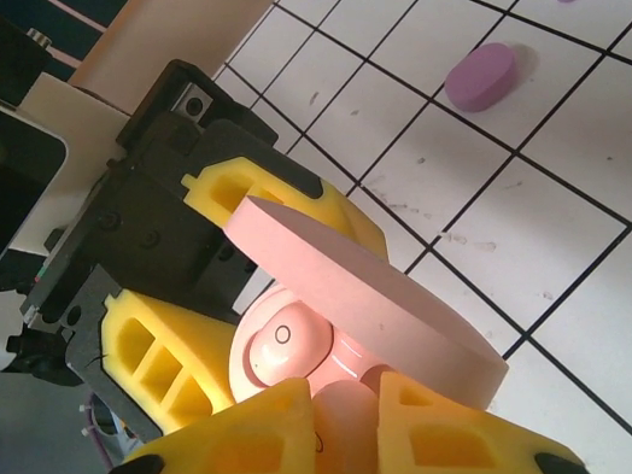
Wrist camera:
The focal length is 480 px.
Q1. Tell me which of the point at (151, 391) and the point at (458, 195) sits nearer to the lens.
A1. point at (151, 391)

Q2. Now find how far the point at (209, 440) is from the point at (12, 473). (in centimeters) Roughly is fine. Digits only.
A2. 67

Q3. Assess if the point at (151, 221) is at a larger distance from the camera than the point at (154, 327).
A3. yes

